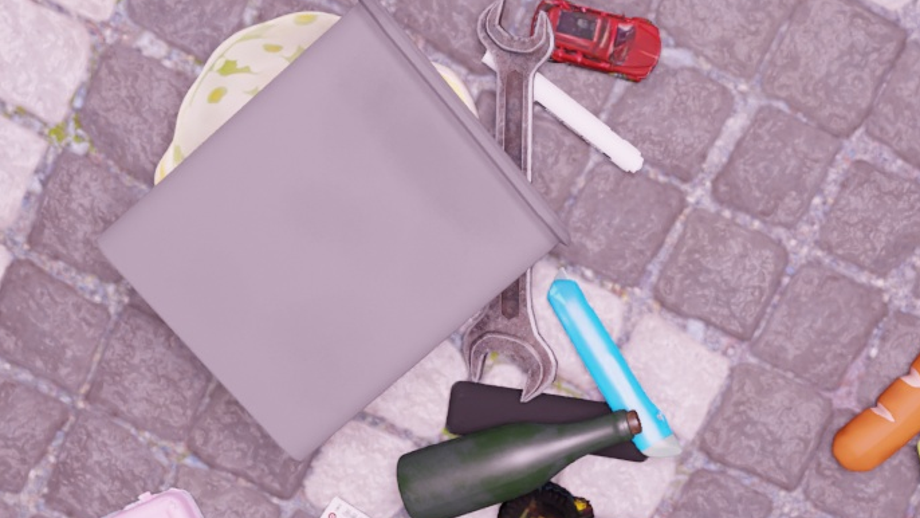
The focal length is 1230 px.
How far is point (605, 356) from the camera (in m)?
0.874
